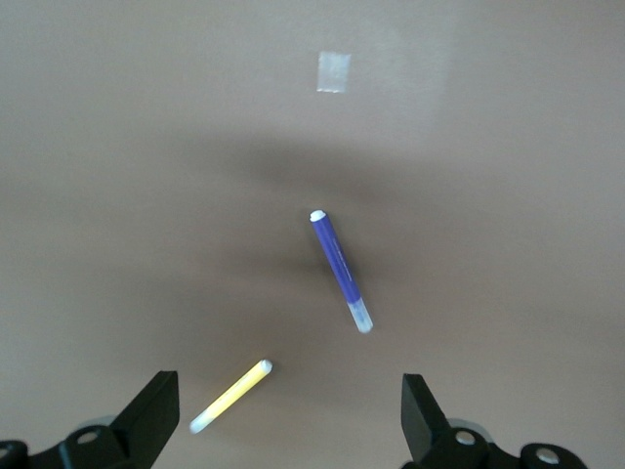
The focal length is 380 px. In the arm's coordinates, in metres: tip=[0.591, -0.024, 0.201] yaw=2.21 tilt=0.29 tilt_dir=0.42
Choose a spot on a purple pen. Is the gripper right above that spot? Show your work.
Purple pen: at (319, 220)
Going straight down, the gripper lands at: (317, 227)
Gap right in the image ≈ 0.003 m
Gap up in the image ≈ 0.007 m
Image right, in the arm's axes = (cos(yaw), sin(yaw)) = (cos(2.21), sin(2.21)) = (-0.597, 0.803)
Image up, in the arm's axes = (-sin(yaw), cos(yaw)) = (-0.803, -0.597)
Move = gap right × image right + gap up × image up = 0.003 × (-0.597, 0.803) + 0.007 × (-0.803, -0.597) = (-0.007, -0.002) m
Goal = tip + move = (0.591, -0.024) + (-0.007, -0.002) = (0.584, -0.026) m
Distance to move = √((-0.007)² + (-0.002)²) = 0.007 m
Lined up (within 0.02 m)? 0.007 < 0.02, so yes
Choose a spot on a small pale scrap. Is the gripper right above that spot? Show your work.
Small pale scrap: at (333, 63)
Going straight down, the gripper lands at: (317, 227)
Gap right in the image ≈ 0.015 m
Gap up in the image ≈ 0.139 m
Image right, in the arm's axes = (cos(yaw), sin(yaw)) = (cos(2.21), sin(2.21)) = (-0.597, 0.803)
Image up, in the arm's axes = (-sin(yaw), cos(yaw)) = (-0.803, -0.597)
Move = gap right × image right + gap up × image up = 0.015 × (-0.597, 0.803) + 0.139 × (-0.803, -0.597) = (-0.121, -0.071) m
Goal = tip + move = (0.591, -0.024) + (-0.121, -0.071) = (0.470, -0.095) m
Distance to move = √((-0.121)² + (-0.071)²) = 0.140 m
Lined up (within 0.02 m)? 0.140 ≥ 0.02, so no
